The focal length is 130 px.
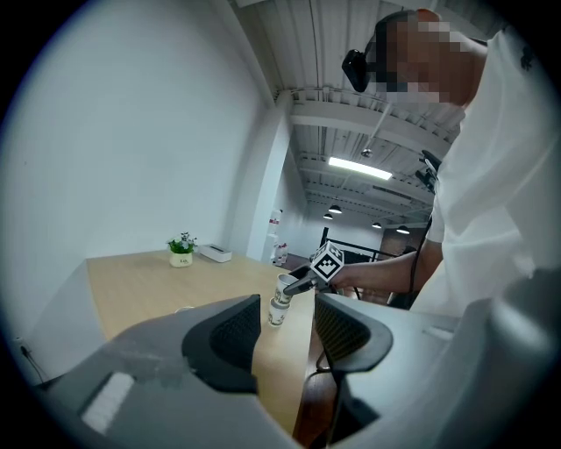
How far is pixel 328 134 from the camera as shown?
209.8 centimetres

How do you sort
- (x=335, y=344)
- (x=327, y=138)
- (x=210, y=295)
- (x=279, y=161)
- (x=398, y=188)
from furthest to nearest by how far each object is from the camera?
(x=398, y=188) > (x=327, y=138) > (x=279, y=161) > (x=210, y=295) > (x=335, y=344)

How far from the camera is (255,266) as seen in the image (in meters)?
0.932

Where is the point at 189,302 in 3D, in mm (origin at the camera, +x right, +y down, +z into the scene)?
(-344, 287, 394)

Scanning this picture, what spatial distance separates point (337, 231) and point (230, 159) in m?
4.100

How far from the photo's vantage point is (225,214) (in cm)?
127.4

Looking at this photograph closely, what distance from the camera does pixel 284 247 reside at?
3.018 m

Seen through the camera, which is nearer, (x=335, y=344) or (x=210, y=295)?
(x=335, y=344)

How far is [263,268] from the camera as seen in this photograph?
914 mm

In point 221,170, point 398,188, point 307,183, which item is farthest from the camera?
point 307,183

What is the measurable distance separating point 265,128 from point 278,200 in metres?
1.431

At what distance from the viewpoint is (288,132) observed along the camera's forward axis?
5.485 ft

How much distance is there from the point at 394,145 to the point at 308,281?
276.8cm

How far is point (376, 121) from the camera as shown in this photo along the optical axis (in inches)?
49.30

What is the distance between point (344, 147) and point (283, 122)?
1523mm

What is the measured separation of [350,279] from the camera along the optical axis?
0.336 meters

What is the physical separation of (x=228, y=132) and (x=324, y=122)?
1.324 metres

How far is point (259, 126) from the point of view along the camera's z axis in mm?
1387

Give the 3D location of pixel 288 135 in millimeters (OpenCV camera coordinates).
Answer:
(96, -1298, 1694)

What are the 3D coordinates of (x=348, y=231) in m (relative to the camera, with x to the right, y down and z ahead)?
(2.287, 0.200, 4.286)

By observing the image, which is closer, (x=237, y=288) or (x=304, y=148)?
(x=237, y=288)

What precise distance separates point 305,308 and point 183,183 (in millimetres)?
1057

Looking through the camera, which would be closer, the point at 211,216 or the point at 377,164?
the point at 211,216
